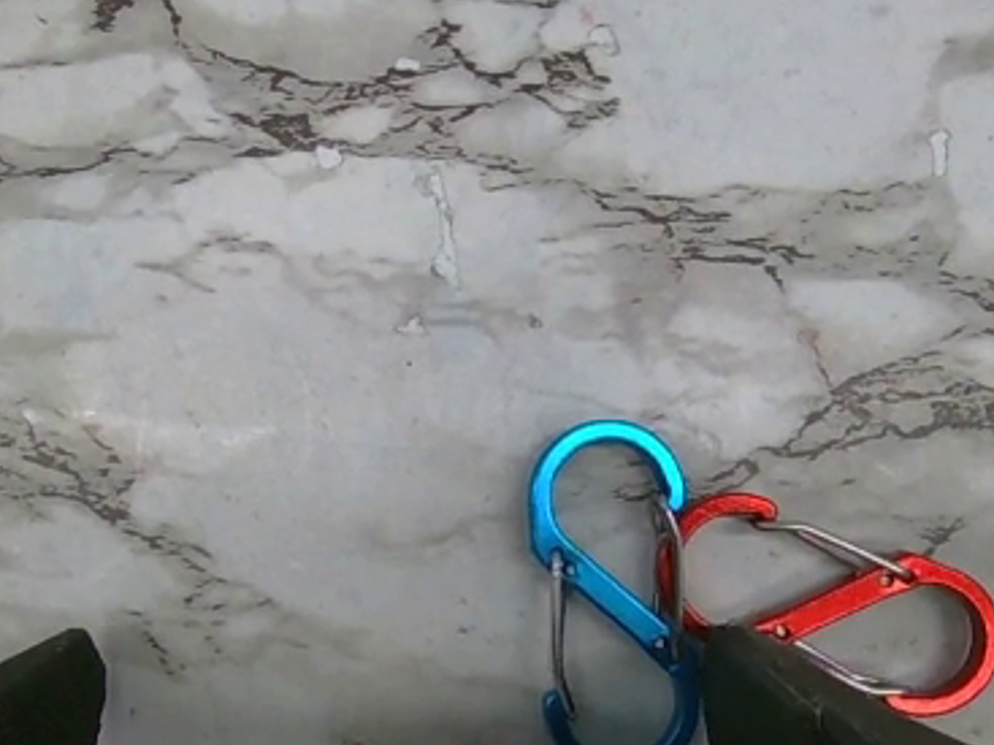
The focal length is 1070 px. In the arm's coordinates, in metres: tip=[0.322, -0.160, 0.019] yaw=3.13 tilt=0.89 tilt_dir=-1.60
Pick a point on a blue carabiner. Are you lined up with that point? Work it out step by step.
Blue carabiner: at (572, 567)
Going straight down, the gripper lands at: (403, 648)
Offset right in the picture ≈ 0.024 m
Offset up in the picture ≈ 0.011 m
Picture right, in the arm's axes = (cos(yaw), sin(yaw)) = (cos(3.13), sin(3.13)) = (-1.000, 0.012)
Picture up, in the arm's axes = (-sin(yaw), cos(yaw)) = (-0.012, -1.000)
Move = offset right × picture right + offset up × picture up = 0.024 × (-1.000, 0.012) + 0.011 × (-0.012, -1.000) = (-0.024, -0.011) m
Target = tip + move = (0.322, -0.160) + (-0.024, -0.011) = (0.298, -0.171) m
Distance to move = √((-0.024)² + (-0.011)²) = 0.026 m
Lined up (within 0.02 m)? 0.026 ≥ 0.02, so no
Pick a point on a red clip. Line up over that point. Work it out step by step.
Red clip: at (911, 572)
Going straight down, the gripper lands at: (403, 648)
Offset right in the picture ≈ 0.073 m
Offset up in the picture ≈ 0.011 m
Picture right, in the arm's axes = (cos(yaw), sin(yaw)) = (cos(3.13), sin(3.13)) = (-1.000, 0.012)
Picture up, in the arm's axes = (-sin(yaw), cos(yaw)) = (-0.012, -1.000)
Move = offset right × picture right + offset up × picture up = 0.073 × (-1.000, 0.012) + 0.011 × (-0.012, -1.000) = (-0.073, -0.010) m
Target = tip + move = (0.322, -0.160) + (-0.073, -0.010) = (0.249, -0.170) m
Distance to move = √((-0.073)² + (-0.010)²) = 0.074 m
Lined up before the move (within 0.02 m)? 0.074 ≥ 0.02, so no
